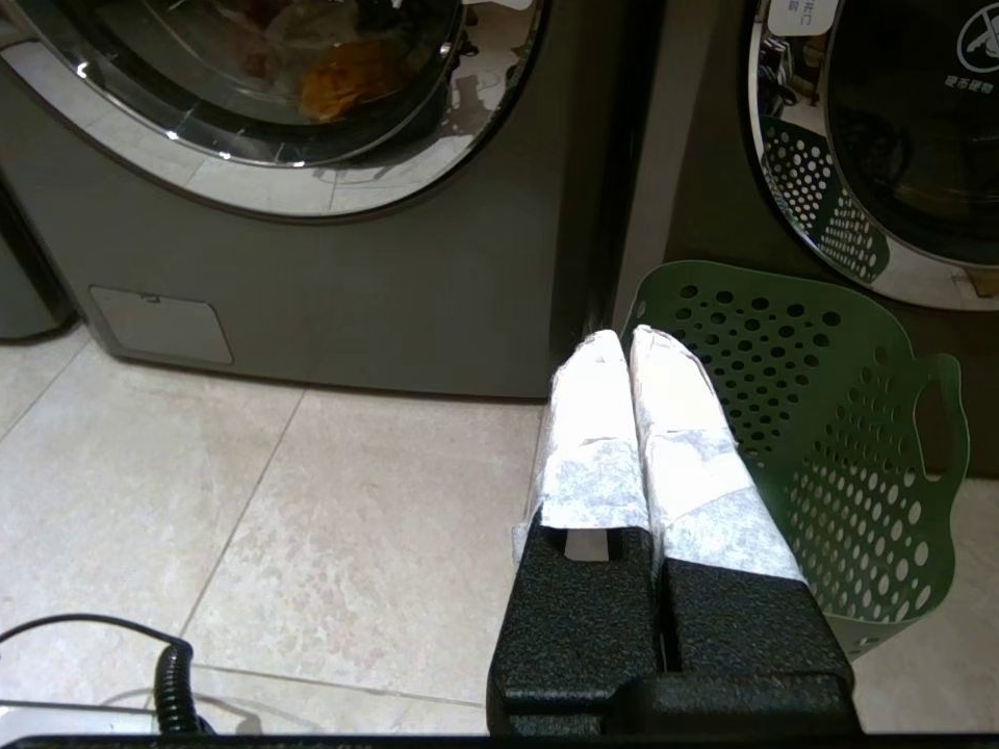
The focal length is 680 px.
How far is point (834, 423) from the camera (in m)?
0.75
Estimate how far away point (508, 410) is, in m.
0.94
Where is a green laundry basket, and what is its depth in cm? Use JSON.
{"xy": [802, 346], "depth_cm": 74.7}
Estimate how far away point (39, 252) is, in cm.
87.2
